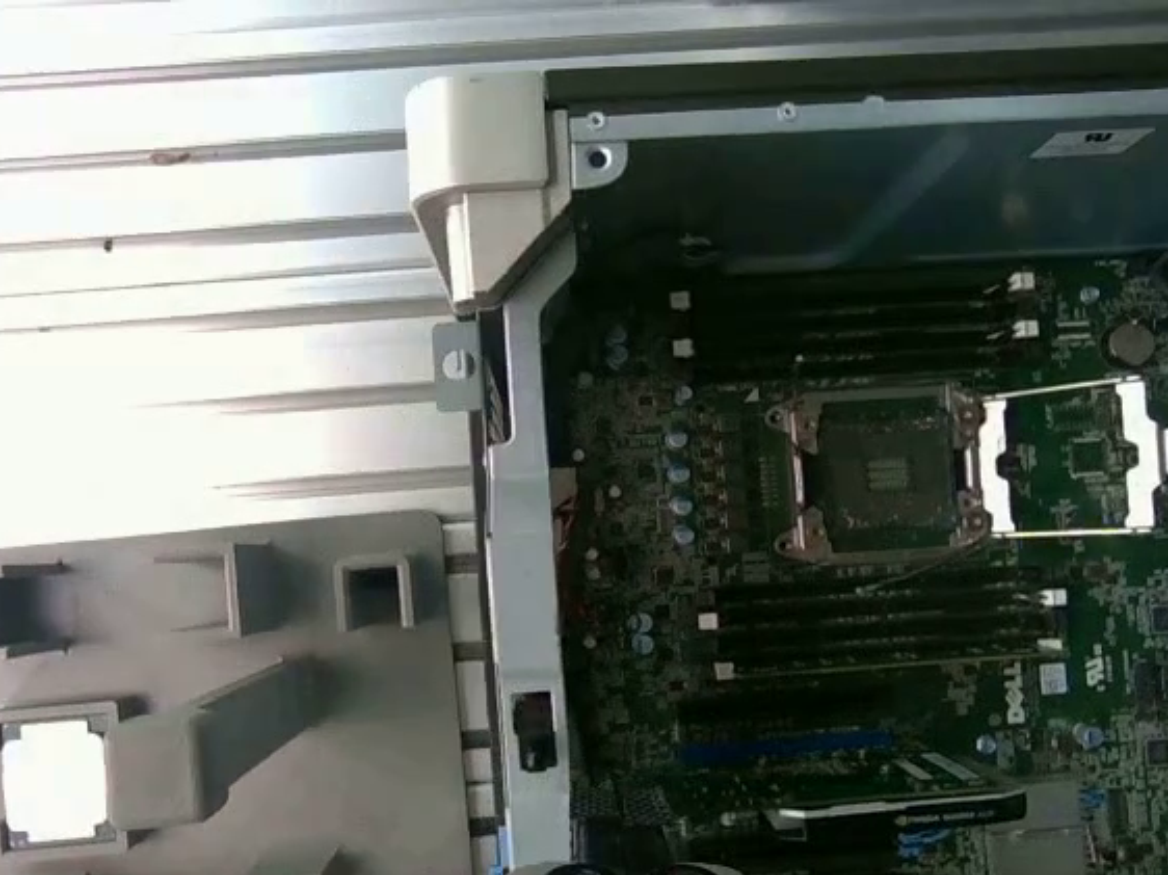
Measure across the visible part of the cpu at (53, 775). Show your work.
Physical size ≈ 5.0 cm
Endpoints: (50, 722), (58, 840)
Apparent size = √((58 - 50)² + (840 - 722)²) = 118 px
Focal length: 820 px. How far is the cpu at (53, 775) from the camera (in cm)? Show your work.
Depth = focal length · physical size / apparent size = 820 · 5.0 / 118 = 34.7 cm
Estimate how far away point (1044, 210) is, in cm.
31.1
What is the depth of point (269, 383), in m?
0.376
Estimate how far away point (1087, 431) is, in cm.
36.4
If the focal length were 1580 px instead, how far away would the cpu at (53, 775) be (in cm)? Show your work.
Depth = focal length · physical size / apparent size = 1580 · 5.0 / 118 = 66.9 cm
